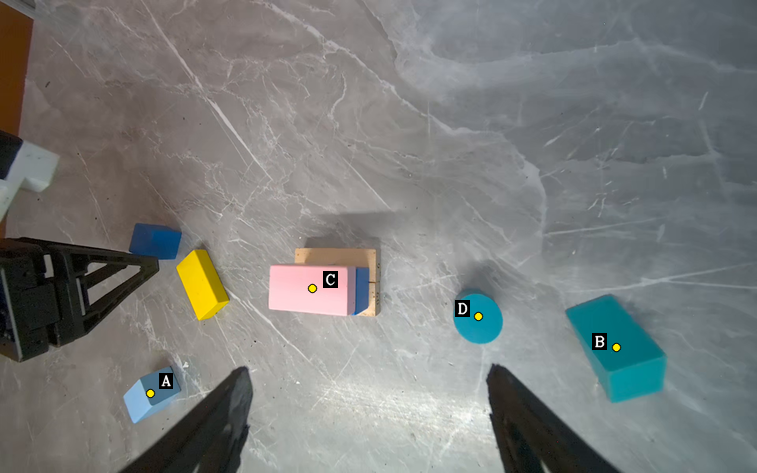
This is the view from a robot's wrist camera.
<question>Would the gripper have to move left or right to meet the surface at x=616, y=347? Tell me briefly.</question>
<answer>Confirmed: right.</answer>
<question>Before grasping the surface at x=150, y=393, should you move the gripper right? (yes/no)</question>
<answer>no</answer>
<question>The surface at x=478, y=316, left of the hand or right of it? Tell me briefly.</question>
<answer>Right for the surface at x=478, y=316.</answer>
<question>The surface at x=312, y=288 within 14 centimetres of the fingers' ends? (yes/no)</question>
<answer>yes</answer>
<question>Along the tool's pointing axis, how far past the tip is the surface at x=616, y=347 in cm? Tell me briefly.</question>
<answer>About 4.6 centimetres, forward only.</answer>
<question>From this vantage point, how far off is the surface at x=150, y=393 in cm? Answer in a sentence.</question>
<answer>I'd estimate 25.8 centimetres.</answer>
